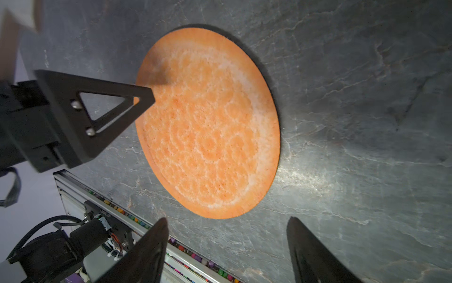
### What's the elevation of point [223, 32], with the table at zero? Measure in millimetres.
0 mm

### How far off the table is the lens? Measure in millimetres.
151 mm

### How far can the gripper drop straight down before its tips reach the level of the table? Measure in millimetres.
85 mm

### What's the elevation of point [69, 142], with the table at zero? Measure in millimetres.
108 mm

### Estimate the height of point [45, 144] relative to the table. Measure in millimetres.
116 mm

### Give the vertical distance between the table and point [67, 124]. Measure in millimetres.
106 mm

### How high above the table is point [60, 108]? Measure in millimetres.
106 mm

